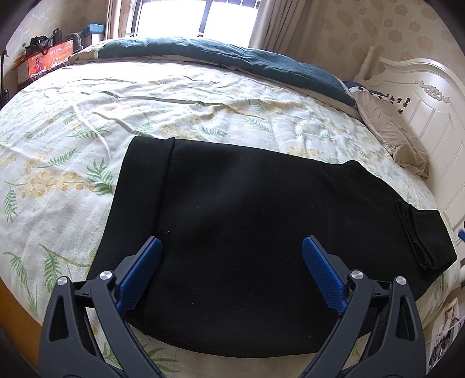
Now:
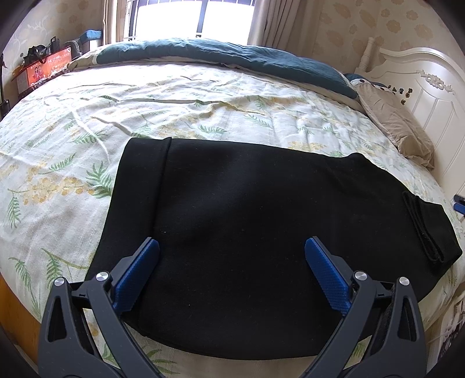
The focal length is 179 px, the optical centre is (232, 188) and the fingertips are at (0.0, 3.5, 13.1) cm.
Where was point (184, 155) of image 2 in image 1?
[188, 156]
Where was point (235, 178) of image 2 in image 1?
[239, 183]
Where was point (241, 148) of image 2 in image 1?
[243, 151]
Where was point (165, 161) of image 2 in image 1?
[169, 161]
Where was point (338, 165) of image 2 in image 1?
[334, 171]
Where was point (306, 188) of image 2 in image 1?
[305, 195]
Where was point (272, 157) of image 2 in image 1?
[272, 162]
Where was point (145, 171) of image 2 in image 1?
[149, 170]
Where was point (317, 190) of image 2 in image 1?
[315, 197]
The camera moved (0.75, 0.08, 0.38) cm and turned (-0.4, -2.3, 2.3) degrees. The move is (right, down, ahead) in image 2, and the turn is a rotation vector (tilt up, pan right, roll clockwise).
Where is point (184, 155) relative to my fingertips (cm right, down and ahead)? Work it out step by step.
Same point in image 1: (188, 156)
Lens distortion: small
With the camera's turn undone = (188, 156) rotated by (0.4, 2.3, -2.3) degrees = (194, 157)
Parallax in x = 194 - 184 = 10 px
Pixels from centre = 194 - 232 = -38 px
Depth = (focal length × move right - pixels from centre × move ahead) / parallax = (179 × 0.75 - (-38) × 0.38) / 10 = (134.25 - (-14.44)) / 10 = 148.69 / 10 = 14.9 cm
Right of the camera ≈ -4.1 cm
Down from the camera ≈ -2.8 cm
Offset = (right, down, depth) - fingertips = (-4.1, -2.8, 14.9) - (0.0, 3.5, 13.1) = (-4.1, -6.3, 1.8) cm
Between the fingers? no
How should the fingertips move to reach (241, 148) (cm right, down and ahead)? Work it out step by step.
Same point in image 1: (243, 151)
Lens distortion: small
With the camera's turn undone = (243, 151) rotated by (0.4, 2.3, -2.3) degrees = (249, 149)
Parallax in x = 249 - 241 = 8 px, too small to triangulate
Estimated depth ≈ 18.1 cm
Right of the camera = (x - centre x) × depth / focal length = (241 - 232) × 18.1 / 179 = 0.9 cm
Down from the camera = (y - centre y) × depth / focal length = (148 - 188) × 18.1 / 179 = -4.0 cm
Offset = (right, down, depth) - fingertips = (0.9, -4.0, 18.1) - (0.0, 3.5, 13.1) = (0.9, -7.5, 5.0) cm
Between the fingers? no
